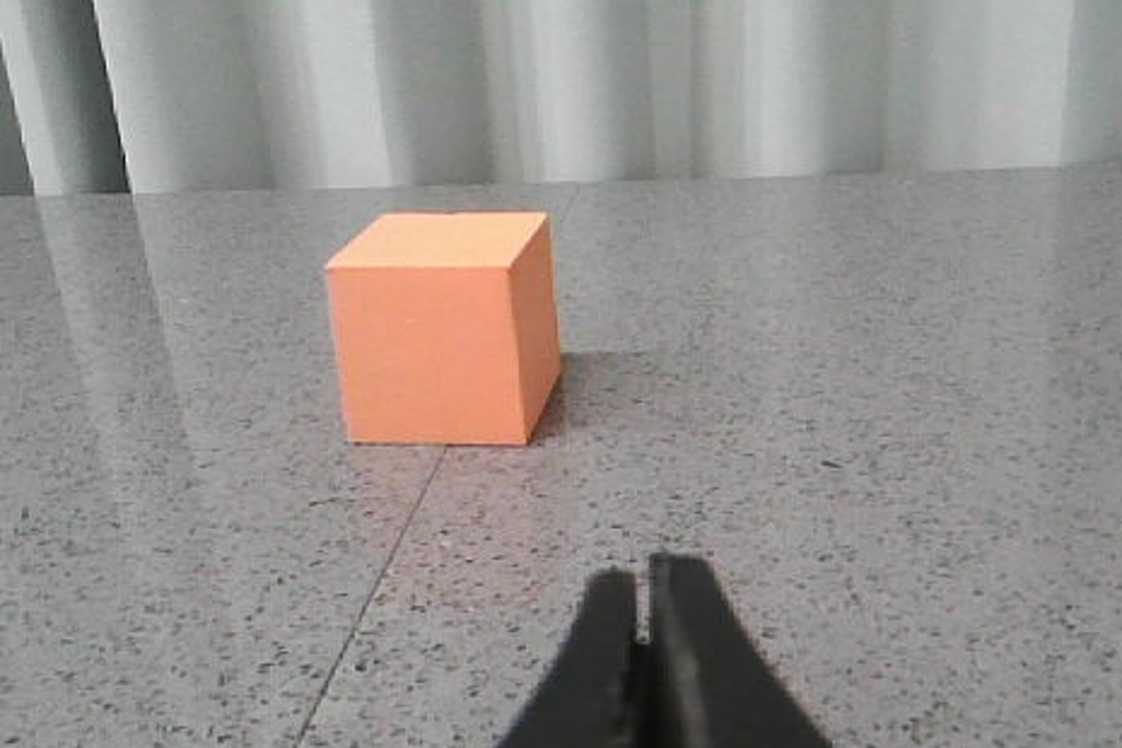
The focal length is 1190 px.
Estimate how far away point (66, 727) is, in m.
0.268
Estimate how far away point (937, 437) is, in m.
0.377
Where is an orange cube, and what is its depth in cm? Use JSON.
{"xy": [447, 326], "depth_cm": 37.7}
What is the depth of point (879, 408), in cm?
40.0
